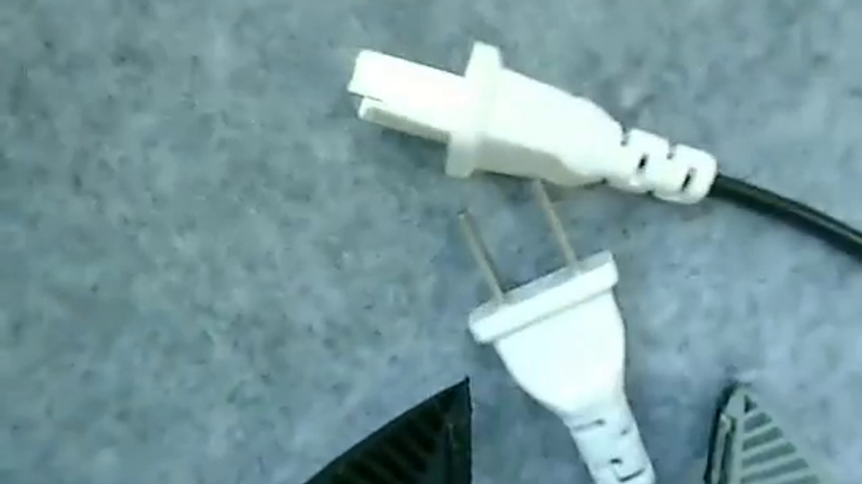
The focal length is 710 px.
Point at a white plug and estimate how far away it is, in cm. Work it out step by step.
Position in the image: (502, 122)
Opposite edges: (358, 55), (638, 193)
Size in pixels = √((638 − 358)² + (193 − 55)²) = 312 px
True size ≈ 4.6 cm
Depth = focal length × true size ÷ size in pixels = 710 × 4.6 ÷ 312 = 10.5 cm
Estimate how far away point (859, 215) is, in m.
0.104
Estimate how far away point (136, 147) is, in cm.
11.1
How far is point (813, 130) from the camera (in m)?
0.102
